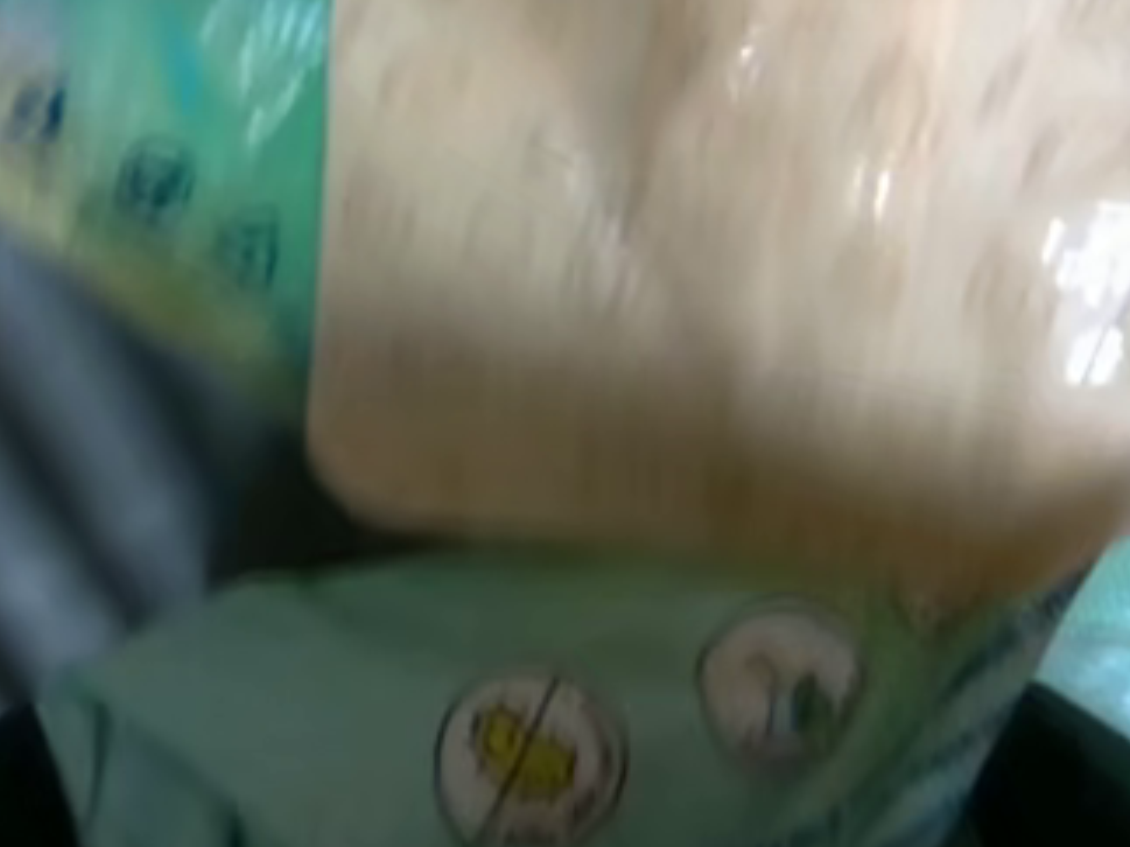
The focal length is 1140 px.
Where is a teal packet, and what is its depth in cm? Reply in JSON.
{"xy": [540, 817], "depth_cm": 7.3}
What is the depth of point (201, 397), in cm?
10.6
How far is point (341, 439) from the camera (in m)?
0.076
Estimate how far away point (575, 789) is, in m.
0.073
